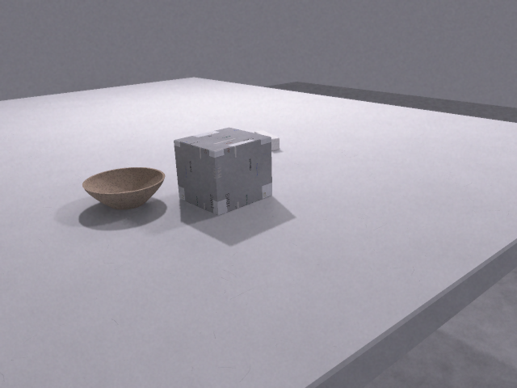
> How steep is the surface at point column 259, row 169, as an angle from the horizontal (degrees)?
90
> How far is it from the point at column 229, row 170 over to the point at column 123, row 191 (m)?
0.13
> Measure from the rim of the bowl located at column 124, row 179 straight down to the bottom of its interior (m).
0.02
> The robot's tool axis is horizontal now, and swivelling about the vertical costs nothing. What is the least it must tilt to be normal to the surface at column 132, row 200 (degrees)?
42
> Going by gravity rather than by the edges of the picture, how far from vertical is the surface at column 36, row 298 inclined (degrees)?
90
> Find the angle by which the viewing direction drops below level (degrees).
21
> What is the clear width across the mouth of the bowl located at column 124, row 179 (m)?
0.08
